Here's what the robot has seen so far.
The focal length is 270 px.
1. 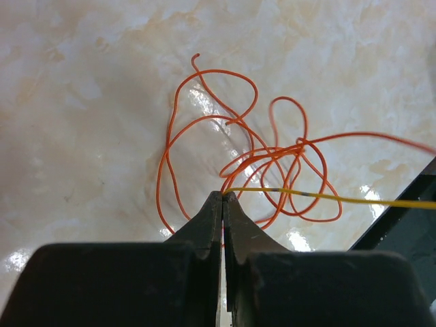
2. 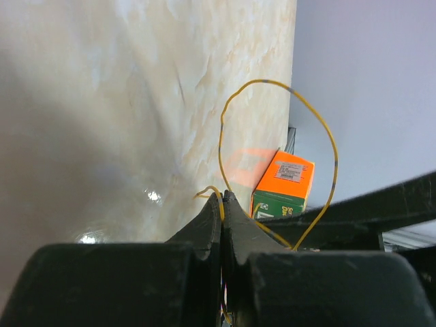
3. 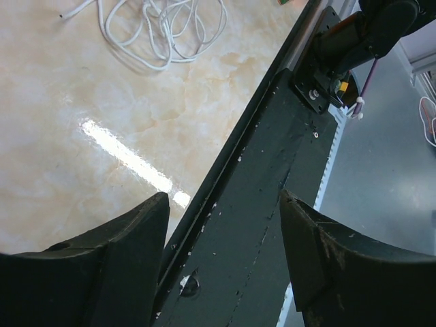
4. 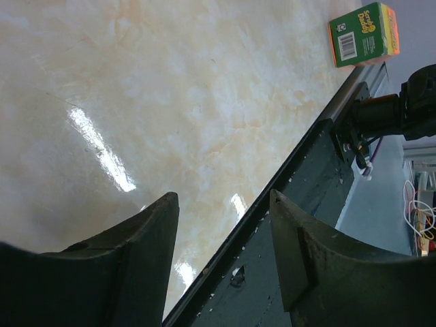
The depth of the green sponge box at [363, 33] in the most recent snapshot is 38 cm.
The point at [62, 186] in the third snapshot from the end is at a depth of 9 cm.
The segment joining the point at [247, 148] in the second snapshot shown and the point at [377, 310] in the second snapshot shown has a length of 27 cm.
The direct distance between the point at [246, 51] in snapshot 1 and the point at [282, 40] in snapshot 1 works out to 3 cm.
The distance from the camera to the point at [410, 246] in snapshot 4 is 69 cm.
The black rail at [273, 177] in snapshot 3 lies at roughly 28 cm from the camera.
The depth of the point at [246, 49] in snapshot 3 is 30 cm.
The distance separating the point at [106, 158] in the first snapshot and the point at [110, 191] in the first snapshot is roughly 2 cm.
